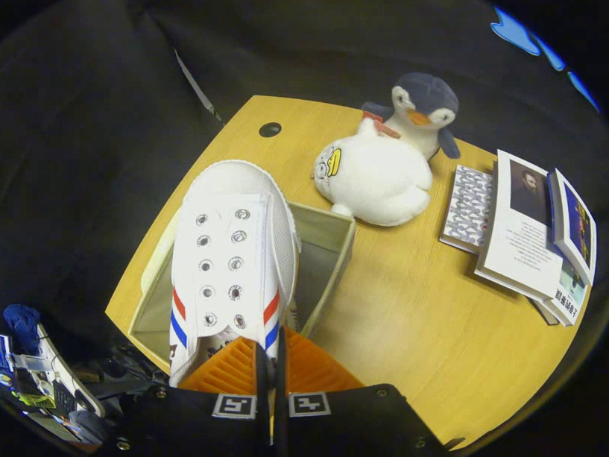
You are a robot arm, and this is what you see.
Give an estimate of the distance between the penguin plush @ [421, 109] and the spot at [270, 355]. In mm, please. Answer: They're about 362 millimetres apart.
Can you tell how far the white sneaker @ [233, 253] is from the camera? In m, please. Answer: Estimated at 0.128 metres.
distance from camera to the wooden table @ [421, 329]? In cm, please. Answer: 32.0 centimetres.
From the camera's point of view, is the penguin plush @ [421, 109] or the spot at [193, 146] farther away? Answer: The spot at [193, 146].
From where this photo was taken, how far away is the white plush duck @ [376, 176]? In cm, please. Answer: I'd say 32.1 centimetres.
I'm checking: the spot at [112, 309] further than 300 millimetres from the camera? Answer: yes
